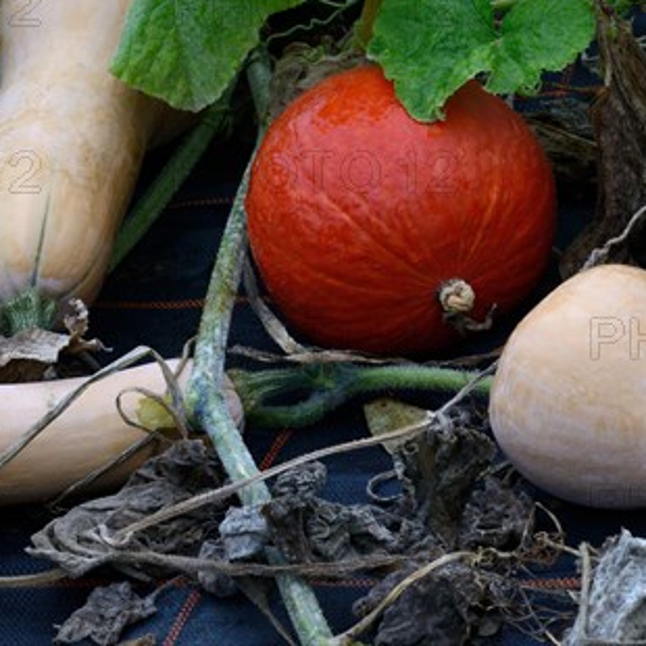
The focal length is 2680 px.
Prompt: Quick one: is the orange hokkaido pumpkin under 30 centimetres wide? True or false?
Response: True

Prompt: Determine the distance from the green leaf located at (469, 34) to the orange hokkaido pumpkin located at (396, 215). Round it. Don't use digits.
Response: Eleven centimetres

